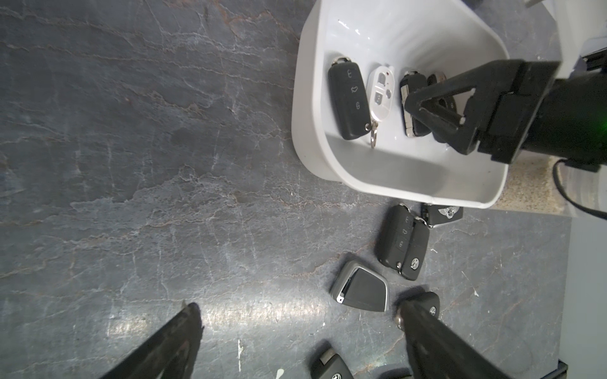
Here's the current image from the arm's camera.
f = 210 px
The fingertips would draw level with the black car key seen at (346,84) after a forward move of 6 in.
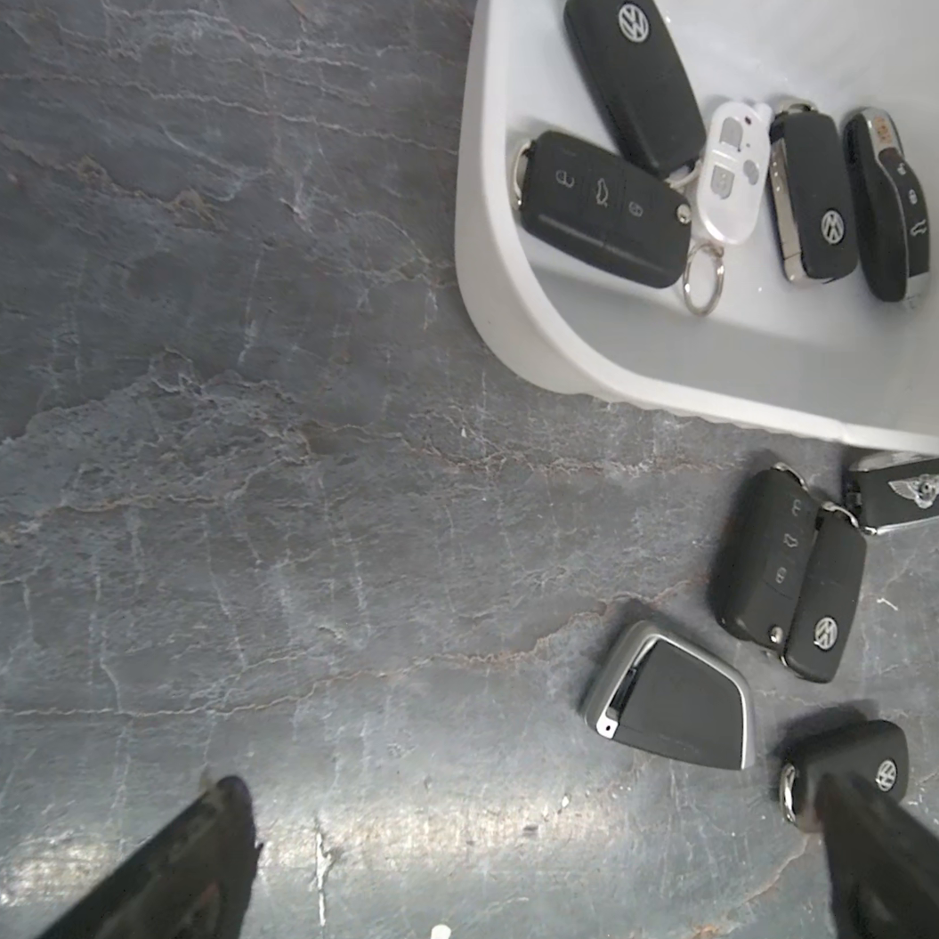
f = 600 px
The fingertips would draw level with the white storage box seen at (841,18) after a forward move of 8 in.
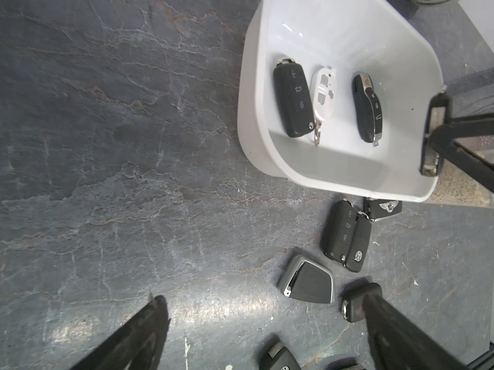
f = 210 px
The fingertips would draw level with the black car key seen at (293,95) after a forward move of 6 in.
